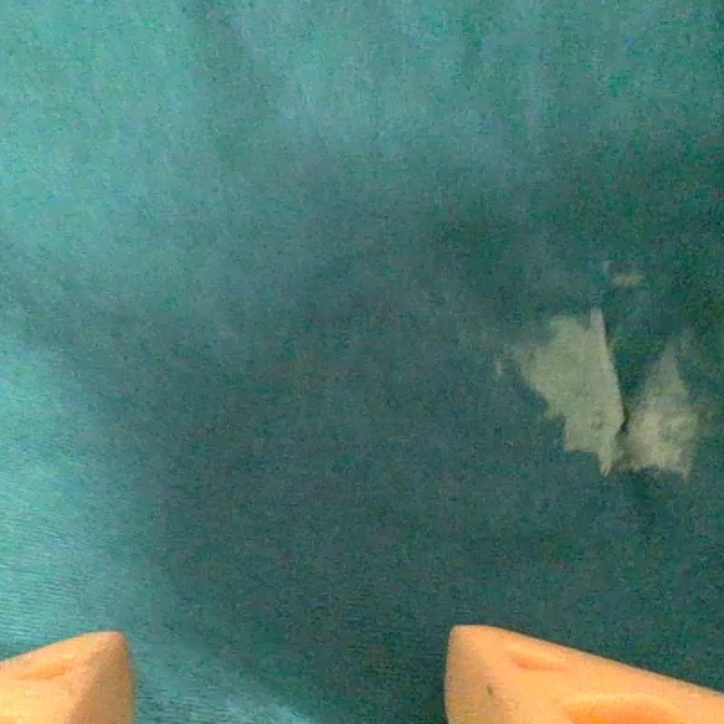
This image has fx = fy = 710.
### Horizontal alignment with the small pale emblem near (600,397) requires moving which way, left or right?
right

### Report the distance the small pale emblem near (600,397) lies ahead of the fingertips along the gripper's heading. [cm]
1.2

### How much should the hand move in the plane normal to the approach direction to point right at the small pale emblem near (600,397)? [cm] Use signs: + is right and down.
4.0, -3.3

